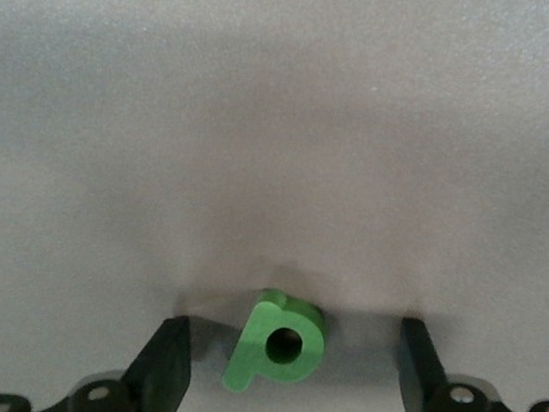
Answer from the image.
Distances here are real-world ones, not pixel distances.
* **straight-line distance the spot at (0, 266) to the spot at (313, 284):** 9.5 cm.
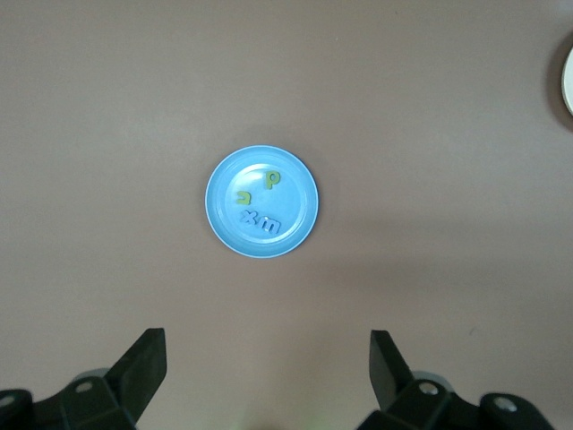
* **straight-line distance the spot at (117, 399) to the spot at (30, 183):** 68.3 cm.
